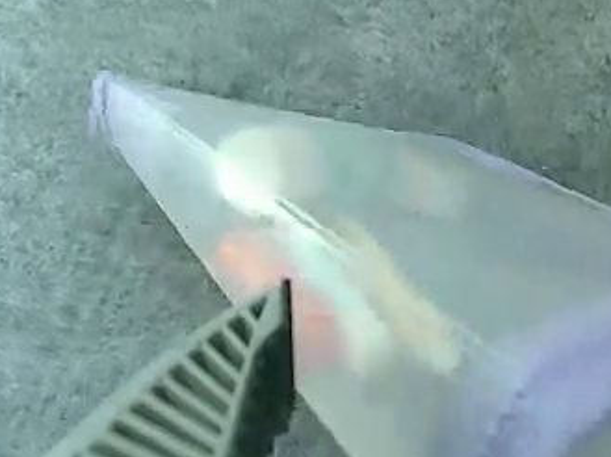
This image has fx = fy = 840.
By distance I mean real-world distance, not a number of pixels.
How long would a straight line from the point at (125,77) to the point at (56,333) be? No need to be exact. 91 mm
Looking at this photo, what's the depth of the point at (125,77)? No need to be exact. 301 mm
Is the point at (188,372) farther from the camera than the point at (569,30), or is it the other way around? the point at (569,30)
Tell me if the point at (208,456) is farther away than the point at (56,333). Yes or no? no
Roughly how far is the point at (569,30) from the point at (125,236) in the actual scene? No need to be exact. 191 mm
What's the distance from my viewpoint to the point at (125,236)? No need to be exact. 296 mm
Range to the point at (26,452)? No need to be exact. 283 mm
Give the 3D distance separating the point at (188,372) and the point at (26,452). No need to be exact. 198 mm
